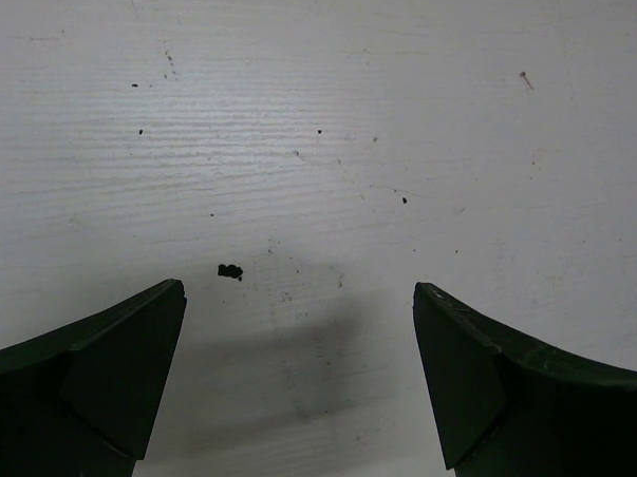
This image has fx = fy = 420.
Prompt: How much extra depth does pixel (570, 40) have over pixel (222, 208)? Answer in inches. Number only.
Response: 1.9

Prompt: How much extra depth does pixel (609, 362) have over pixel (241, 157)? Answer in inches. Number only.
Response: 2.4

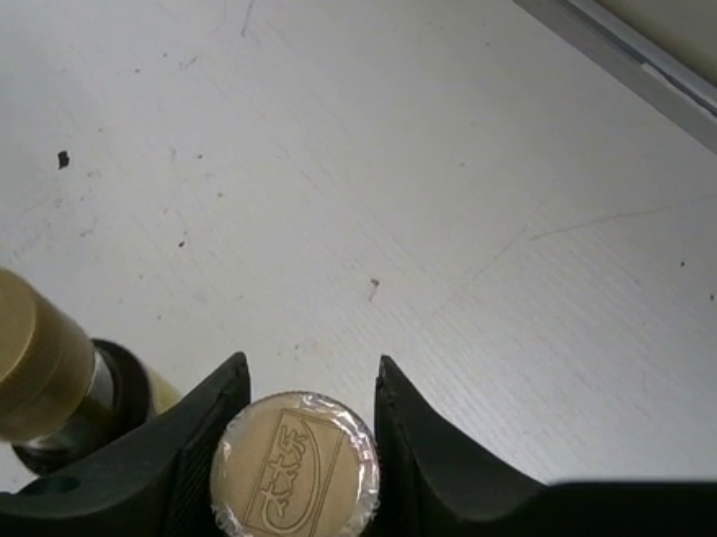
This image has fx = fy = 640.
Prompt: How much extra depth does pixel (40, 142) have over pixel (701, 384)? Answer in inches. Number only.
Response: 3.0

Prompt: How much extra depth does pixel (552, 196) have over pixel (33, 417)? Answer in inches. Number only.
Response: 7.1

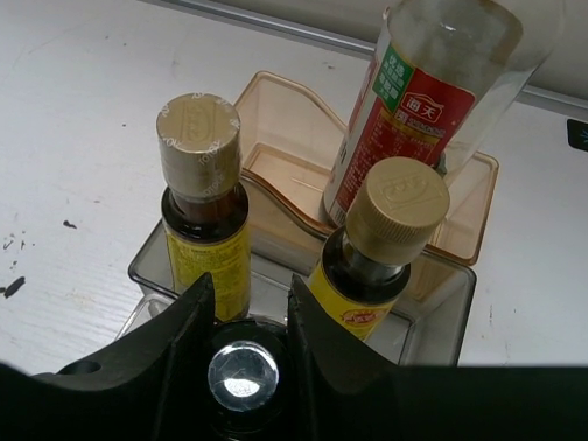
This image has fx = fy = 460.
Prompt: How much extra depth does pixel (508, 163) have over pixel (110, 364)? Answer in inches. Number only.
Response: 11.7

